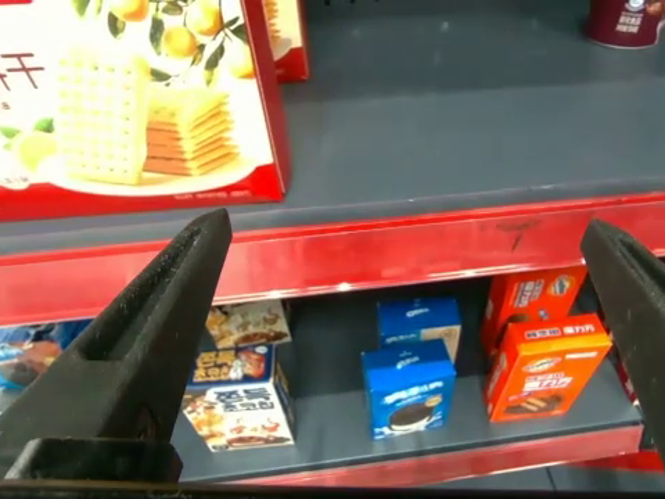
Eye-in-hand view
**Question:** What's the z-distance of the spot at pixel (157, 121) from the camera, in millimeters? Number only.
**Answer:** 213

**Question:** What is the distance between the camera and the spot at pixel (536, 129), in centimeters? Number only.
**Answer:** 29.3

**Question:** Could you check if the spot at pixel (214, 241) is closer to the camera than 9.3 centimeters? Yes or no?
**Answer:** no

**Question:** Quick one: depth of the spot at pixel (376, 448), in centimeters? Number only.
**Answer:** 55.8

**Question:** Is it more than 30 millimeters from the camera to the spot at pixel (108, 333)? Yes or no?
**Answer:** yes

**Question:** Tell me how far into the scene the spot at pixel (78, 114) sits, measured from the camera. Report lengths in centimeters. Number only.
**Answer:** 21.0

